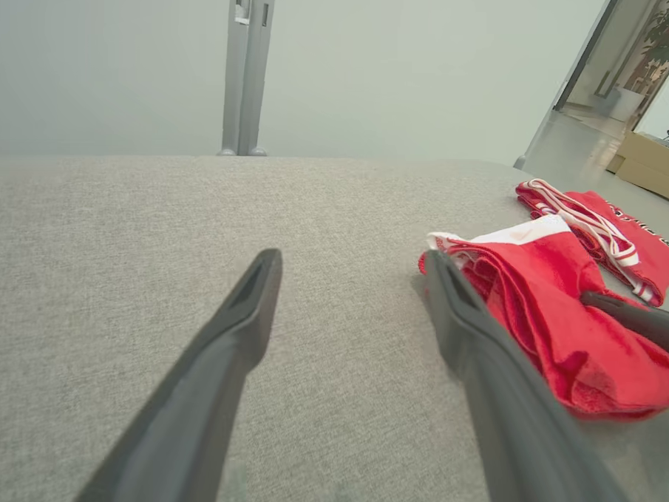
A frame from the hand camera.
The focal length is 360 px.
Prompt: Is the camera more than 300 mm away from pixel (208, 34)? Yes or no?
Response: yes

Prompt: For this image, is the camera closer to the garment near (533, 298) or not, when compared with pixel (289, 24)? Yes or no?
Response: yes

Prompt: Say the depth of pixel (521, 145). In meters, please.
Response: 1.184

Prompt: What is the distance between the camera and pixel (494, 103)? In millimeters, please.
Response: 1001

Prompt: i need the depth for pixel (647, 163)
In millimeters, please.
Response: 2255

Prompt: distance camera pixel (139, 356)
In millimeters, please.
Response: 187

